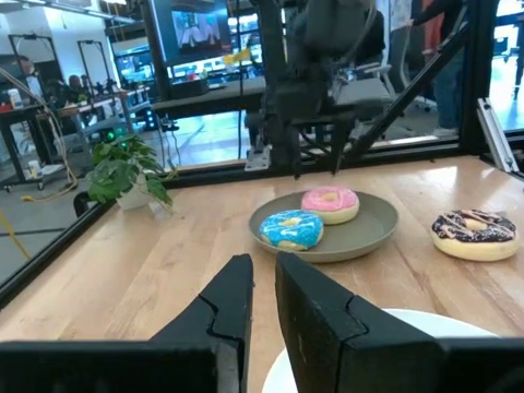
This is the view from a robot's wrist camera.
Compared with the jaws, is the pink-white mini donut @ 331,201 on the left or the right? right
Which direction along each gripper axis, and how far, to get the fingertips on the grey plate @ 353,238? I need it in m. right 0.150 / down 0.144 / forward 0.310
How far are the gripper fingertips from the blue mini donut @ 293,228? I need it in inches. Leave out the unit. 13.5
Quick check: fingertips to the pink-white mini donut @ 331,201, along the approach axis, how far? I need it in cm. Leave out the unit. 36.4
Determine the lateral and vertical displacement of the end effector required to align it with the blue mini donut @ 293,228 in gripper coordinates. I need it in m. right 0.072 / down 0.130
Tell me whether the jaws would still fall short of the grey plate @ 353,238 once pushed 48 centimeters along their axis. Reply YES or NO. NO.
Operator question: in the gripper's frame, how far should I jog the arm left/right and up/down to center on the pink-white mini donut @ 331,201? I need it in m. right 0.134 / down 0.114
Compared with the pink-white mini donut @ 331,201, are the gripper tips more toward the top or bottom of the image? Bottom.
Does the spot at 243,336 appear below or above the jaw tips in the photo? Below.
